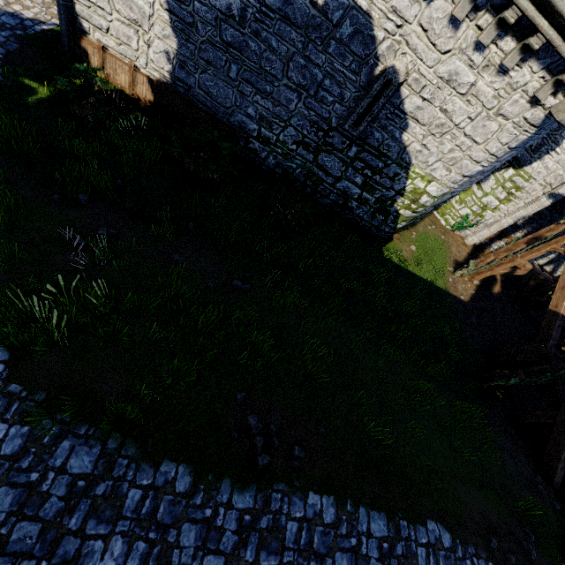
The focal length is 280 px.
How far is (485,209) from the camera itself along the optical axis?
16.4m

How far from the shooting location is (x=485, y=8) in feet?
23.4

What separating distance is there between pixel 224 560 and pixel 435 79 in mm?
12666

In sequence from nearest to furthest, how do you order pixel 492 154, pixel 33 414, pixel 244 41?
pixel 33 414 → pixel 244 41 → pixel 492 154

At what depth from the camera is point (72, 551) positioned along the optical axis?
416 cm

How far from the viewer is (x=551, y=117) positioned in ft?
29.2

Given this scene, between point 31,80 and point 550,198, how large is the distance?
2259cm

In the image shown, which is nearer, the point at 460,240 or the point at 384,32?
the point at 384,32

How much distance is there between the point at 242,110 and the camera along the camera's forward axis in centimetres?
1045

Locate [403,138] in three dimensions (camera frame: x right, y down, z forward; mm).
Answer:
(4319, -5173, 10125)

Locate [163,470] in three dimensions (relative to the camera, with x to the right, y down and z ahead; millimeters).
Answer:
(-2100, 3318, 4996)

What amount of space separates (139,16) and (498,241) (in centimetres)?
2112

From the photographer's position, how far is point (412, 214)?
42.4 feet

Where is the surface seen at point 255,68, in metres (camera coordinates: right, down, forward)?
(-0.88, -6.99, 9.23)

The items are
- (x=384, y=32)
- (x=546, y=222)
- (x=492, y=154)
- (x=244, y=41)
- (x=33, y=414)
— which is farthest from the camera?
(x=546, y=222)

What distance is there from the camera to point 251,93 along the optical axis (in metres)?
9.88

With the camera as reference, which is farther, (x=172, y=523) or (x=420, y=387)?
(x=420, y=387)

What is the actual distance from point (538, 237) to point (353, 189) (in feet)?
29.5

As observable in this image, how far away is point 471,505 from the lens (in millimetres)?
7250

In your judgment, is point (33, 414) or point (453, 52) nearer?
point (33, 414)

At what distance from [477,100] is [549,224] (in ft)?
40.7

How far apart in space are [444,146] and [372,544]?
11644 mm

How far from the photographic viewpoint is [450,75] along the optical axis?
838 centimetres
